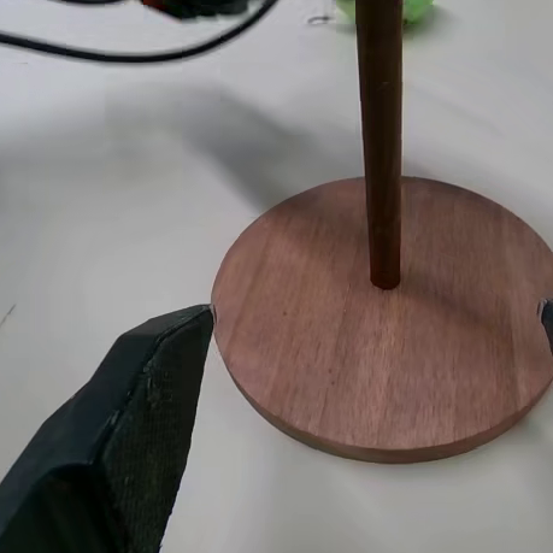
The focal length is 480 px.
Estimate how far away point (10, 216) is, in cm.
24.5
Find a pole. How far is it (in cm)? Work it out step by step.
Pixel: (386, 103)
Edges: (363, 137), (400, 138)
Span in the image = sqrt((400 - 363)^2 + (138 - 137)^2) = 37 px
True span: about 1.1 cm
Distance = focal length * true span / span in the image = 480 * 1.1 / 37 = 14.3 cm
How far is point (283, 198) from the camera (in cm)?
23.7
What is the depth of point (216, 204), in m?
0.238
